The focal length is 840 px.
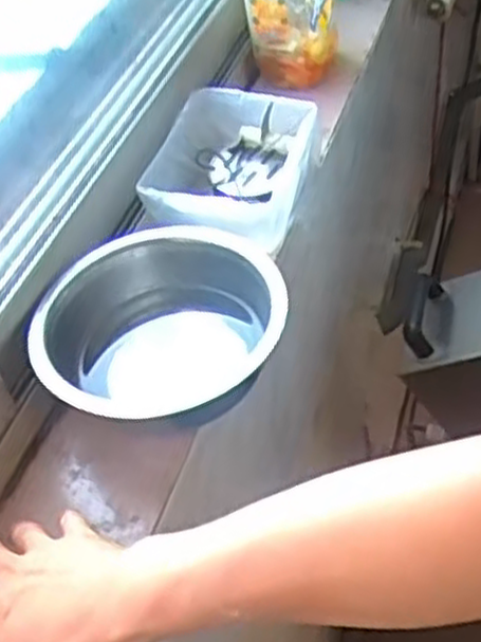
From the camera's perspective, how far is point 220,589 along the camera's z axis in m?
0.406

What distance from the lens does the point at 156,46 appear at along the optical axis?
0.817 meters

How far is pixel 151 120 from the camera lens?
0.798 metres

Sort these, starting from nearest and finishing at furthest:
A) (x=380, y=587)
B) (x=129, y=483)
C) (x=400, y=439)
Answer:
(x=380, y=587) < (x=129, y=483) < (x=400, y=439)

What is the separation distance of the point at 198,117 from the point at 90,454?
35.5 centimetres

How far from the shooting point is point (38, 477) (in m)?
0.645

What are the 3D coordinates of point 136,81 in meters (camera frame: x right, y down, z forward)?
(-0.095, -0.220, 0.781)

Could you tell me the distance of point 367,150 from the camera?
1130 mm

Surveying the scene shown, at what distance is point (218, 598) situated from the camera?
0.409 m

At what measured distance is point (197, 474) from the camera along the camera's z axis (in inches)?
26.14

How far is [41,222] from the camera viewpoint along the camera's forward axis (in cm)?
68.0

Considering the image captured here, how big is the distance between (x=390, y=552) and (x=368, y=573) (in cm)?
1.7

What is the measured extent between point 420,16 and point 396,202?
27.8cm

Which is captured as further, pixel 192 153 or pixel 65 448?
pixel 192 153

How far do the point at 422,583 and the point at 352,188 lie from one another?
0.738 metres

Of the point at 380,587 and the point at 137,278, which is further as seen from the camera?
the point at 137,278

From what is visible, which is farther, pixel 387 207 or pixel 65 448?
pixel 387 207

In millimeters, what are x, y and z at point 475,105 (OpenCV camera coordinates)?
(483, -444, 1694)

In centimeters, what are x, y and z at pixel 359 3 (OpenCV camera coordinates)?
(14.6, -38.8, 101.3)

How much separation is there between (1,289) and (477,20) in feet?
3.535

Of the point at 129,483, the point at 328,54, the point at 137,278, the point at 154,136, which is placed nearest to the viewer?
the point at 129,483

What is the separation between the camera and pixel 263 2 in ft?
2.844

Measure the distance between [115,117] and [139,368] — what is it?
24.0 centimetres
